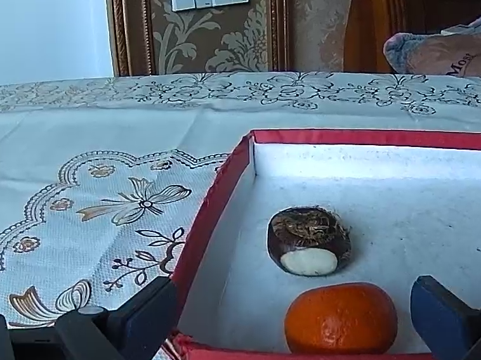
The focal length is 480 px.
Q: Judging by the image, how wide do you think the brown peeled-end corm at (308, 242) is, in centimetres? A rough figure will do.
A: 4 cm
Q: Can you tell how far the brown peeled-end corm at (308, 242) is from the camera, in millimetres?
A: 229 mm
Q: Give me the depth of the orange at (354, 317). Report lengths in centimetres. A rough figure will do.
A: 16 cm
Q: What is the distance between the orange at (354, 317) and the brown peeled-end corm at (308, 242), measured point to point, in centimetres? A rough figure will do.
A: 7 cm
